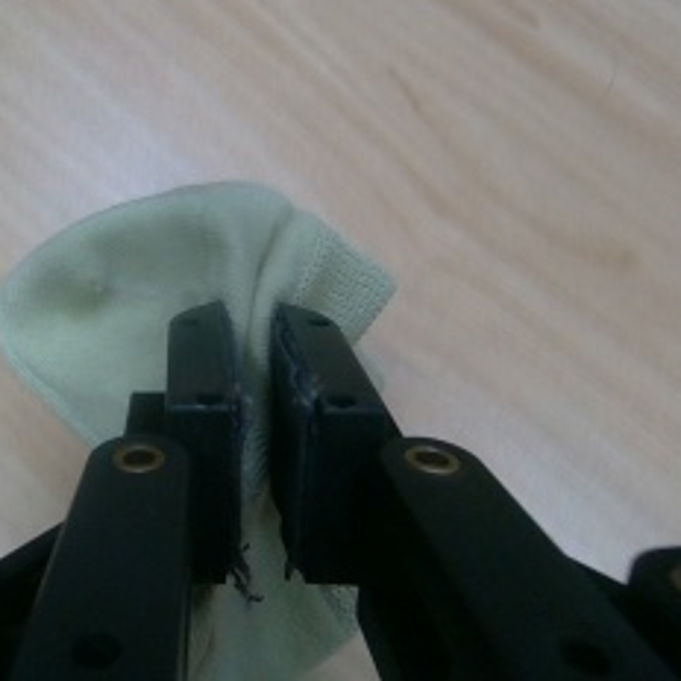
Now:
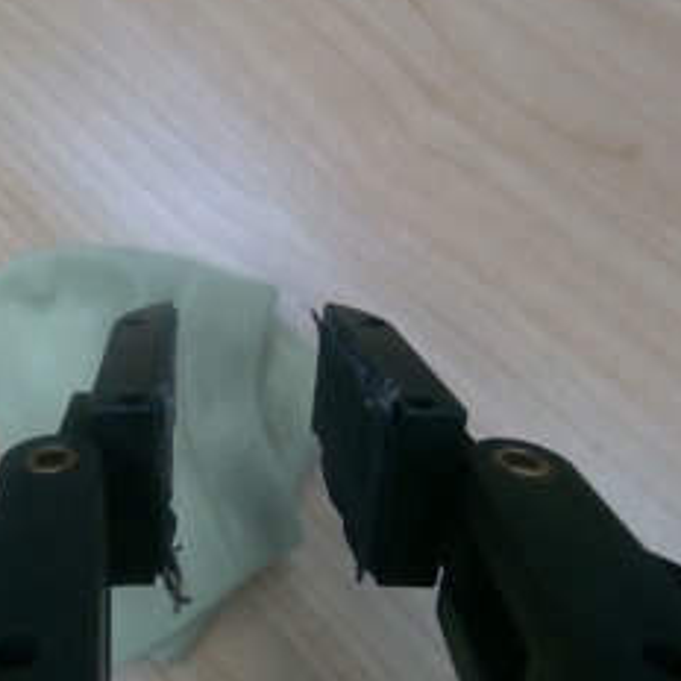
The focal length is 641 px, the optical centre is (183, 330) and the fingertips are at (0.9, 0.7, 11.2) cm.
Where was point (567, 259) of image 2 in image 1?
[575, 375]
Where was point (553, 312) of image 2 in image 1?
[564, 430]
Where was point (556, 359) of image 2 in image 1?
[569, 477]
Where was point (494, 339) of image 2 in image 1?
[510, 459]
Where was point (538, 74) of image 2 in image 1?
[536, 181]
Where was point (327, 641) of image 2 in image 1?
out of view
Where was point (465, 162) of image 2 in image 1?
[473, 275]
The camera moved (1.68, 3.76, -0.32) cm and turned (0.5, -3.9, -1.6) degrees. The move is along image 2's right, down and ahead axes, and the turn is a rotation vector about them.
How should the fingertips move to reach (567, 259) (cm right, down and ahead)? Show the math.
Same point in image 1: (575, 375)
Lens distortion: small
With the camera's turn undone = (575, 375) rotated by (-0.5, 3.9, 1.6) degrees = (636, 395)
Parallax in y = 395 - 259 = 136 px
Pixels from centre = 395 - 330 = 65 px
Depth = (focal length * move down - pixels from centre * move ahead) / parallax = (641 * 3.76 - 65 * (-0.32)) / 136 = (2410.16 - (-20.8)) / 136 = 2430.96 / 136 = 17.9 cm
Right of the camera = (x - centre x) * depth / focal length = (567 - 183) * 17.9 / 641 = 10.7 cm
Down from the camera = (y - centre y) * depth / focal length = (259 - 330) * 17.9 / 641 = -2.0 cm
From the fingertips = (right, down, depth) - fingertips = (10.7, -2.0, 17.9) - (0.9, 0.7, 11.2) = (9.8, -2.7, 6.7) cm
Would the fingertips close on that exact spot? no
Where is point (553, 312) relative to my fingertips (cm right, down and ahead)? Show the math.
Same point in image 1: (564, 430)
Lens distortion: small
With the camera's turn undone = (564, 430) rotated by (-0.5, 3.9, 1.6) degrees = (623, 452)
Parallax in y = 452 - 312 = 140 px
Pixels from centre = 452 - 330 = 122 px
Depth = (focal length * move down - pixels from centre * move ahead) / parallax = (641 * 3.76 - 122 * (-0.32)) / 140 = (2410.16 - (-39.04)) / 140 = 2449.2 / 140 = 17.5 cm
Right of the camera = (x - centre x) * depth / focal length = (553 - 183) * 17.5 / 641 = 10.1 cm
Down from the camera = (y - centre y) * depth / focal length = (312 - 330) * 17.5 / 641 = -0.5 cm
From the fingertips = (right, down, depth) - fingertips = (10.1, -0.5, 17.5) - (0.9, 0.7, 11.2) = (9.2, -1.2, 6.3) cm
Would the fingertips close on that exact spot? no
